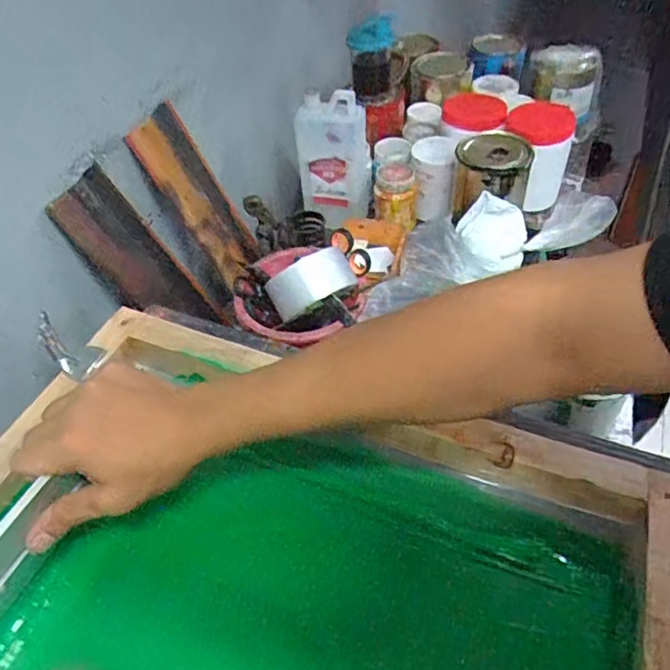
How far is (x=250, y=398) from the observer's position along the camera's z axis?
15.14 inches

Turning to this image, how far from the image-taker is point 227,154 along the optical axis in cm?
91.5

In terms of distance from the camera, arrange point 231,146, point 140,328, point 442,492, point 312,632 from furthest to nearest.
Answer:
point 231,146 > point 140,328 > point 442,492 > point 312,632

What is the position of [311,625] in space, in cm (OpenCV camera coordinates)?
(-1.7, 20.6, 40.7)

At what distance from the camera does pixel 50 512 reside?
0.377 m

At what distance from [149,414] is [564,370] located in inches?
10.39

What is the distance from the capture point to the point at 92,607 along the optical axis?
403 mm

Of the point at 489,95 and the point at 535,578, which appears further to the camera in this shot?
the point at 489,95

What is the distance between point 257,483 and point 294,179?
558mm

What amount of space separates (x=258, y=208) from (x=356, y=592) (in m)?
0.475

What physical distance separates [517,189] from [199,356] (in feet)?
1.713

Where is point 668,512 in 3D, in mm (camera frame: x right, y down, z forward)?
(232, 123, 399)

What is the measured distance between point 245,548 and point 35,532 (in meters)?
0.147

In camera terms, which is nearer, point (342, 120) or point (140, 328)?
point (140, 328)

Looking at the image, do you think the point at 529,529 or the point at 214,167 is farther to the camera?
the point at 214,167

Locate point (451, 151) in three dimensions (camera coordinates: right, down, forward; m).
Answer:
(0.171, -0.269, 0.845)

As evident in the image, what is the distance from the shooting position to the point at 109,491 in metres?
0.372

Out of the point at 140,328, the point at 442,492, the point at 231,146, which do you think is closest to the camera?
the point at 442,492

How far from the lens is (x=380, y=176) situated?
873 millimetres

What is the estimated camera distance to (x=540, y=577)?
408 millimetres

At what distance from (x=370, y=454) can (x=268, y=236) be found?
37.1 cm

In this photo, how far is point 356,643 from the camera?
1.308 ft

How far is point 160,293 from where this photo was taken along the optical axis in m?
0.667
